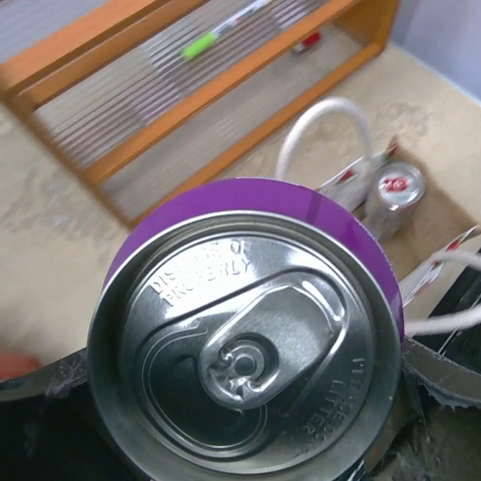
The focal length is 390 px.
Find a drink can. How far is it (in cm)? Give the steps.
Pixel: (398, 187)
Opposite edges: (370, 186), (412, 213)
Size in pixels = √((412 - 370)² + (213 - 186)²) = 50 px
Actual size ≈ 5.3 cm
Depth = focal length × actual size / size in pixels = 390 × 5.3 / 50 = 41.3 cm
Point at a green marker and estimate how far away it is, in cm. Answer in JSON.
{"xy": [202, 44], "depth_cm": 43.7}
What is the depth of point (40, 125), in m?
0.302
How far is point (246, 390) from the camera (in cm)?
7.7
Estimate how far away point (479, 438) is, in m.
0.051
